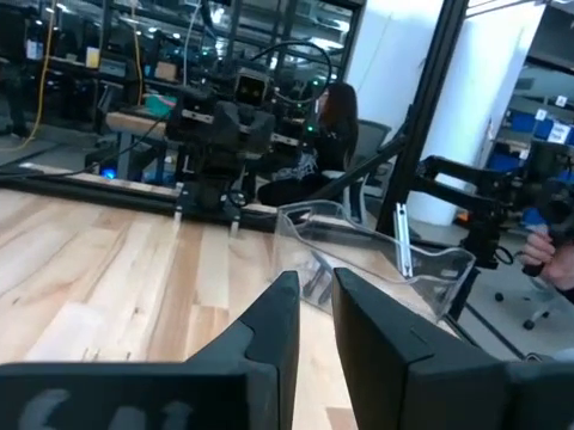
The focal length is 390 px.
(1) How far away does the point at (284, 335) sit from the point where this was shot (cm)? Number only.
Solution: 6.7
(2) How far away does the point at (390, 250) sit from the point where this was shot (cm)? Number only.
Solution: 80.5
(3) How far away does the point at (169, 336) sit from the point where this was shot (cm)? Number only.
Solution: 39.4
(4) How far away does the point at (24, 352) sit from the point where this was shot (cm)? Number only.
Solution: 32.5
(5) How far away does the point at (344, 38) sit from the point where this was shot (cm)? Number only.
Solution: 455.7
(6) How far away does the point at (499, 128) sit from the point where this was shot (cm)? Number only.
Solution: 467.4
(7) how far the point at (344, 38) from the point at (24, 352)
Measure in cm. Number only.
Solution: 484.8
